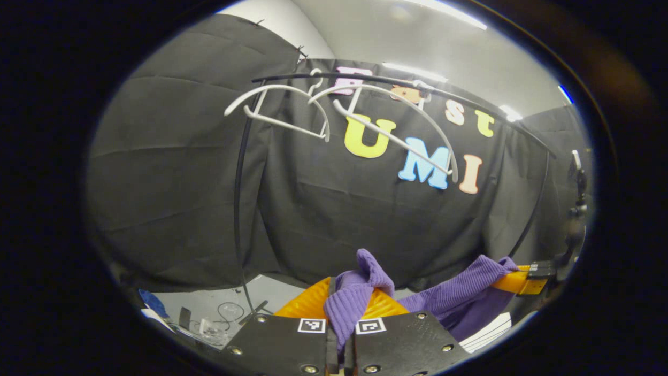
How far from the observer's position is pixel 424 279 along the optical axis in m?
1.000

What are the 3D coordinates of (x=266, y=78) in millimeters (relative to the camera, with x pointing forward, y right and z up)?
(400, -213, 390)

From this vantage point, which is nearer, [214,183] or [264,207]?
[214,183]

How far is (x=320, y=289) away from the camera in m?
0.102

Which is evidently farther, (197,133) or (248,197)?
(248,197)

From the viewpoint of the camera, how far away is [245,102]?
0.822 metres

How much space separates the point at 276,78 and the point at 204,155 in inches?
24.79

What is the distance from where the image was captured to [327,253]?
1.120 meters

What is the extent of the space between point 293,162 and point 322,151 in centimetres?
20.1

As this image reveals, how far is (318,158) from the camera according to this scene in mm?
1062

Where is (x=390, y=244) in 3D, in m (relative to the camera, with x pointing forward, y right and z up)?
(1.017, 0.367, -0.419)

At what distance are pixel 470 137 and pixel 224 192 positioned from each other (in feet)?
5.417

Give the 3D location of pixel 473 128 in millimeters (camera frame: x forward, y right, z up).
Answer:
(812, 964, 479)

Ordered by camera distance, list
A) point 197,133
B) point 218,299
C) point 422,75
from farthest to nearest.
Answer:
1. point 422,75
2. point 218,299
3. point 197,133

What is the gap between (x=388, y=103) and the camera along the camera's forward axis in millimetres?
1012

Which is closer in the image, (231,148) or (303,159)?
(231,148)

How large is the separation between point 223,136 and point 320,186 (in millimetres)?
694

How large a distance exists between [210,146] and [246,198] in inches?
17.66

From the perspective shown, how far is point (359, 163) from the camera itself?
1.039 metres

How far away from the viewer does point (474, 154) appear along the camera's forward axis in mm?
840

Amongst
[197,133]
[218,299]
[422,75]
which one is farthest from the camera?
[422,75]

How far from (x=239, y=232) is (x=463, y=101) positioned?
4.355ft

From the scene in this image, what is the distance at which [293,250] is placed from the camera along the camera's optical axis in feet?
3.853
